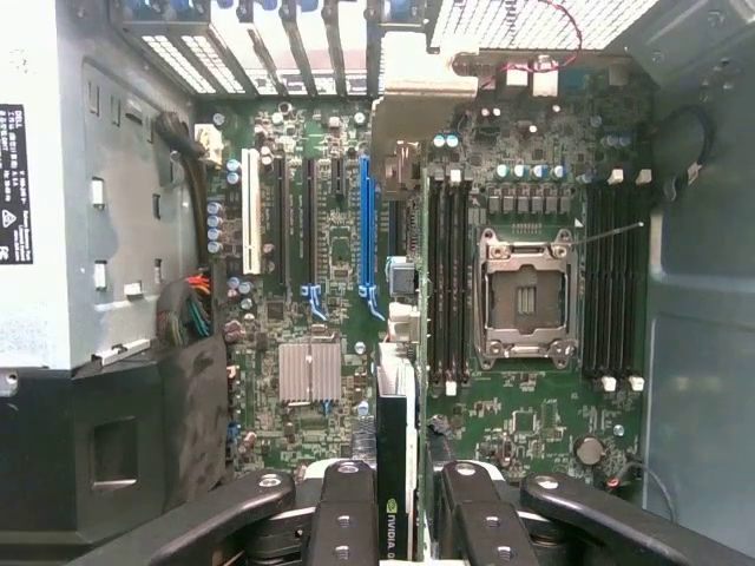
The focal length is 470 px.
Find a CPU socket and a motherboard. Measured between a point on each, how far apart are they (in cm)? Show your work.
CPU socket: at (525, 285), depth ≈ 33.7 cm
Motherboard: at (523, 235), depth ≈ 33.7 cm
Gap across the image ≈ 3.7 cm
Depth gap = 33.7 − 33.7 = 0.0 cm
Straight-line distance = √(gap across the image² + depth gap²) = √(3.7² + 0.0²) = 3.7 cm
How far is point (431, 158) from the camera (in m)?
0.333
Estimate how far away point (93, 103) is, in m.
0.210
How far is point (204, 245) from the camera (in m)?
0.331
